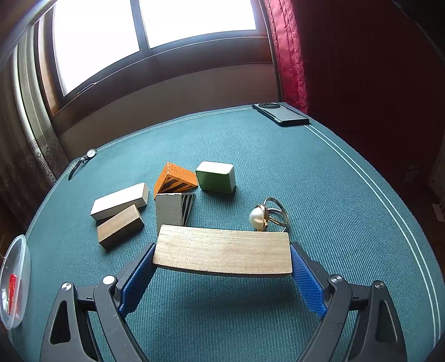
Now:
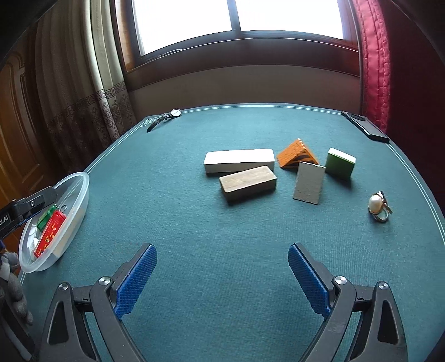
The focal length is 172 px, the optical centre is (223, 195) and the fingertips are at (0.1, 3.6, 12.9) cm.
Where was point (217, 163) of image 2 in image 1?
[99, 211]
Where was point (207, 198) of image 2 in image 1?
[93, 248]
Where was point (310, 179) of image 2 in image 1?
[167, 211]
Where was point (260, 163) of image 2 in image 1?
[130, 203]
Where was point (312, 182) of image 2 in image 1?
[170, 214]
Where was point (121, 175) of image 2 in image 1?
[48, 233]
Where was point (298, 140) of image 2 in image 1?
[167, 164]
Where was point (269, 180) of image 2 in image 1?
[131, 221]
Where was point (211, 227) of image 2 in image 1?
[94, 275]
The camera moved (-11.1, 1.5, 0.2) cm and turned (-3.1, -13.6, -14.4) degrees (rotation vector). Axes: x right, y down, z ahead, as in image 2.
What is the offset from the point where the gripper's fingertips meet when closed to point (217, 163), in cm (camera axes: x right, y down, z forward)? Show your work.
Match in image 1: (99, 211)
Lens distortion: too large to triangulate
Estimated depth ≈ 21.7 cm
Right of the camera = (x - centre x) * depth / focal length = (217 - 223) * 21.7 / 172 = -0.8 cm
Down from the camera = (y - centre y) * depth / focal length = (163 - 195) * 21.7 / 172 = -4.0 cm
Offset = (right, down, depth) - fingertips = (-0.8, -4.0, 21.7) - (0.1, 3.6, 12.9) = (-0.9, -7.6, 8.8) cm
Between the fingers? no
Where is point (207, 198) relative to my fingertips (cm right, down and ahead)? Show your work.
Match in image 1: (93, 248)
Lens distortion: too large to triangulate
Estimated depth ≈ 19.6 cm
Right of the camera = (x - centre x) * depth / focal length = (207 - 223) * 19.6 / 172 = -1.8 cm
Down from the camera = (y - centre y) * depth / focal length = (198 - 195) * 19.6 / 172 = 0.3 cm
Offset = (right, down, depth) - fingertips = (-1.8, 0.3, 19.6) - (0.1, 3.6, 12.9) = (-1.9, -3.3, 6.7) cm
Between the fingers? no
